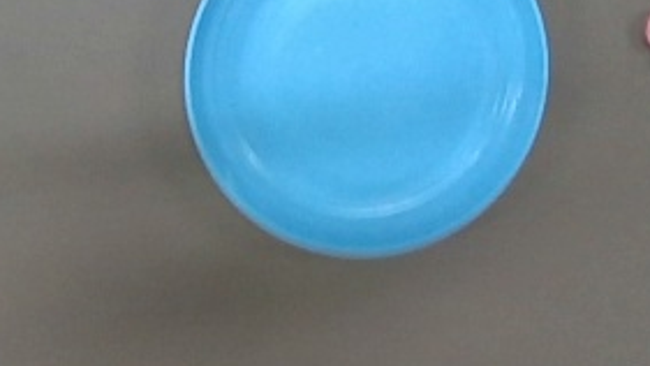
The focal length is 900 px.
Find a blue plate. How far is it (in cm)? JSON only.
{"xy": [364, 79], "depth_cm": 50.6}
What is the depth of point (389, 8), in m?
0.495
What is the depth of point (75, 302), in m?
0.540
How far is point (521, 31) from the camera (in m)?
0.487
